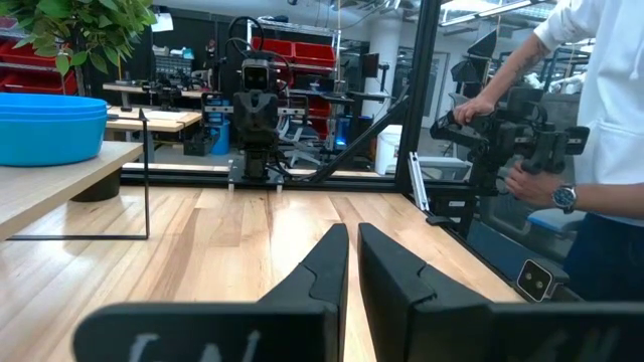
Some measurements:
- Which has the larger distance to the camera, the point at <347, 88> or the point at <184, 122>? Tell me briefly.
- The point at <347, 88> is farther.
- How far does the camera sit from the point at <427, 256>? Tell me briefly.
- Roughly 52.9 cm.
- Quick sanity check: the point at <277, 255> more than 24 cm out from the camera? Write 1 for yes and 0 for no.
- 1
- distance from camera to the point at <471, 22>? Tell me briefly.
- 470.7 cm from the camera.
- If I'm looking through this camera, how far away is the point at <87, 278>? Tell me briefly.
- The camera is 39.3 cm from the point at <87, 278>.
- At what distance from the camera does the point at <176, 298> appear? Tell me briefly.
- I'd say 37.6 cm.
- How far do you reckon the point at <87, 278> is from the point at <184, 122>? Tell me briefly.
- They're about 176.5 cm apart.
